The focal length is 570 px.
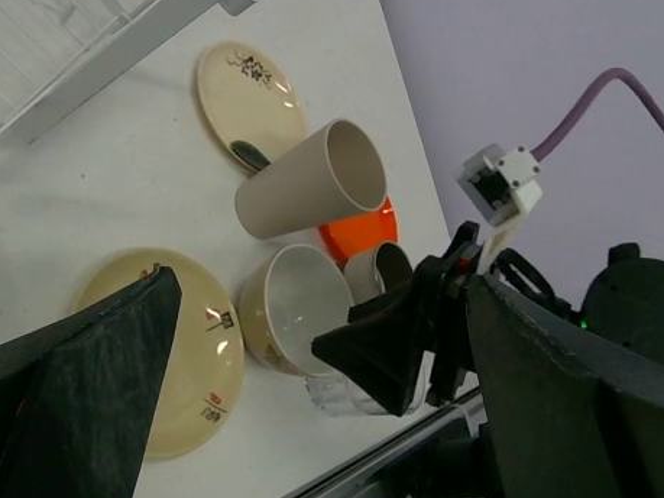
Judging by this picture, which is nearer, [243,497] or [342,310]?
[243,497]

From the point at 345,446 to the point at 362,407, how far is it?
6.5 centimetres

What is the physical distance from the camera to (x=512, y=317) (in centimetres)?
11.2

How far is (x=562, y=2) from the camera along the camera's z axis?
2.698 ft

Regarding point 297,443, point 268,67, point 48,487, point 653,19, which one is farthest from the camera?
point 653,19

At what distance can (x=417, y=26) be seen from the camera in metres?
0.969

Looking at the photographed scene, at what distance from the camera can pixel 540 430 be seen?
9.7 centimetres

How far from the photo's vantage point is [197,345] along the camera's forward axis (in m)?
0.458

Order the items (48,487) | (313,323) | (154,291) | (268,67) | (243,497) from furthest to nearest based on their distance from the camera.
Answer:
(268,67)
(313,323)
(243,497)
(154,291)
(48,487)

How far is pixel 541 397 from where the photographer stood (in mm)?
96

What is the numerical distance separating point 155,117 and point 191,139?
0.040m

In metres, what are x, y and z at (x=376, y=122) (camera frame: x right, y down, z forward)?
(0.066, -0.186, 0.820)

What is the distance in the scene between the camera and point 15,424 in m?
0.081

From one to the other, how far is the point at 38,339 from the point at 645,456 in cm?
9.4

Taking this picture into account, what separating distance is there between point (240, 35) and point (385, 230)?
0.294 meters

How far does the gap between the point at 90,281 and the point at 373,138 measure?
0.491 metres

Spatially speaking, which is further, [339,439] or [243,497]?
[339,439]

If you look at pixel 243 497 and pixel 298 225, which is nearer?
pixel 243 497

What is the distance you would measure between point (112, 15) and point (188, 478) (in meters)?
0.390

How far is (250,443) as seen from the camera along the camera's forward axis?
0.484 meters

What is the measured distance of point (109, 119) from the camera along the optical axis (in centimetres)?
45.9

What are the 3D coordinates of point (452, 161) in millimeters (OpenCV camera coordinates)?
(202, -148, 941)

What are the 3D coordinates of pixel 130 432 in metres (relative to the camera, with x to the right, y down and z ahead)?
(-0.042, 0.039, 0.122)
